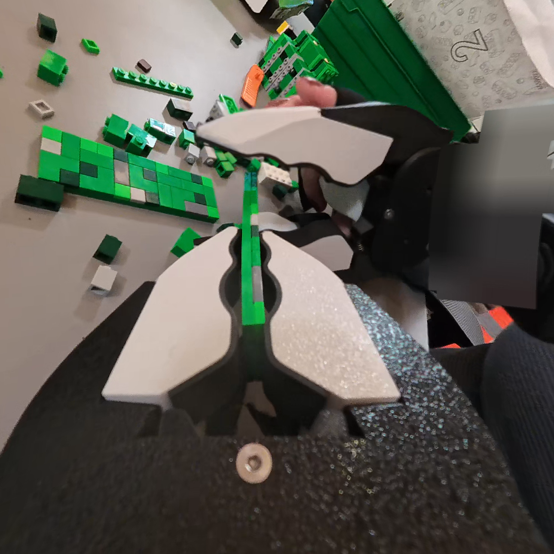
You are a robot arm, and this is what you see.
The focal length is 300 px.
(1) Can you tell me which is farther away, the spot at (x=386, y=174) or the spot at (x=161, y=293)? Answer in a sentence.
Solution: The spot at (x=386, y=174) is more distant.
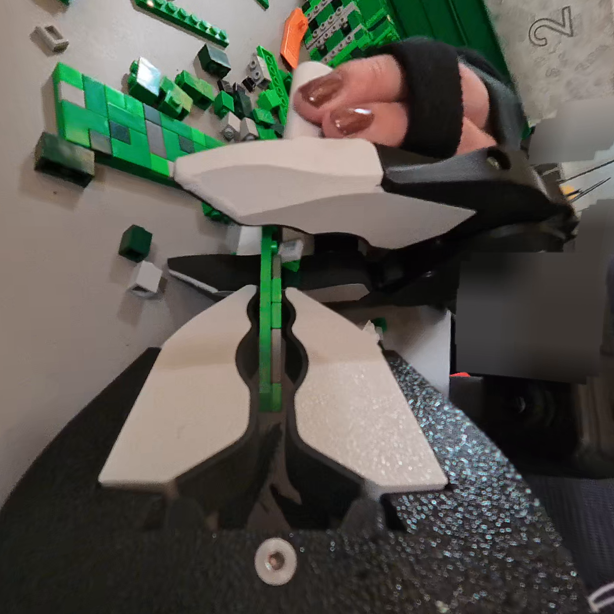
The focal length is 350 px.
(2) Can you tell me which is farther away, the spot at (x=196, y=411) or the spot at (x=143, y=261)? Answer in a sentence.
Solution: The spot at (x=143, y=261) is more distant.
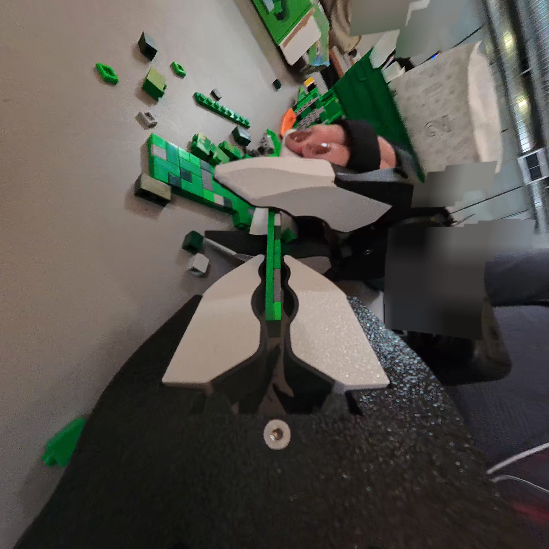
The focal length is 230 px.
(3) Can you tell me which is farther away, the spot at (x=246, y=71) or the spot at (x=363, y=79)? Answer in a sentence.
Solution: The spot at (x=363, y=79) is more distant.
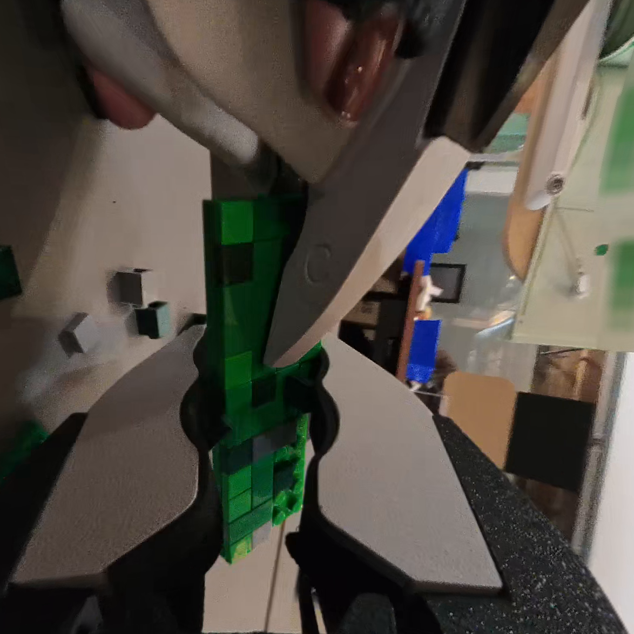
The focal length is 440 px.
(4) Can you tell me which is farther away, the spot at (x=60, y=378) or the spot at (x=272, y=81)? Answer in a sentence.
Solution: The spot at (x=60, y=378) is more distant.
